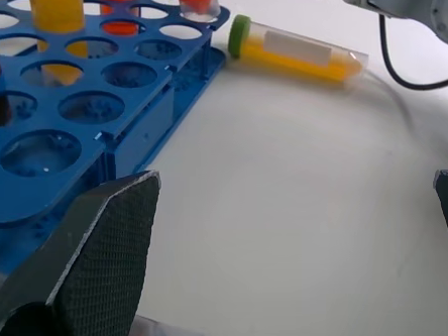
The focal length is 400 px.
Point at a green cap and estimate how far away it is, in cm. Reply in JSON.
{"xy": [239, 29], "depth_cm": 33.8}
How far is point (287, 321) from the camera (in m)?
0.164
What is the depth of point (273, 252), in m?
0.191
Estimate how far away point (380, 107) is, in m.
0.327
